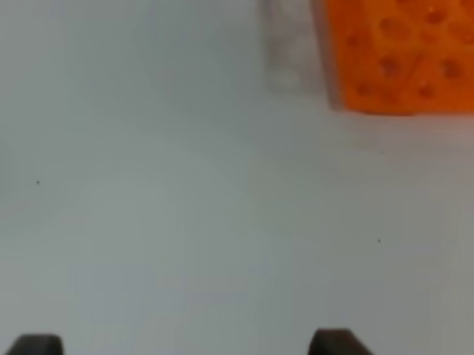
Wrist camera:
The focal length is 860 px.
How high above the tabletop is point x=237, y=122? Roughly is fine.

Its height is 0 centimeters.

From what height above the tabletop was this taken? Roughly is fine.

It's 36 centimeters up.

